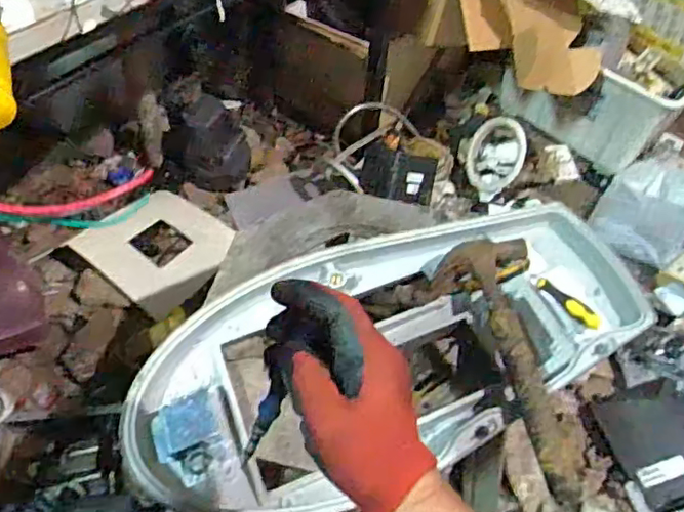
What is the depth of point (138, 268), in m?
1.195
